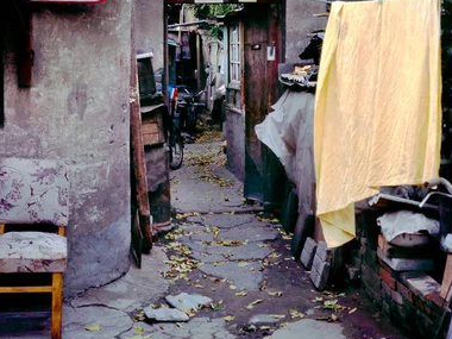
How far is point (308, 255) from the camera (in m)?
7.457
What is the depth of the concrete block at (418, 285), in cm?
520.7
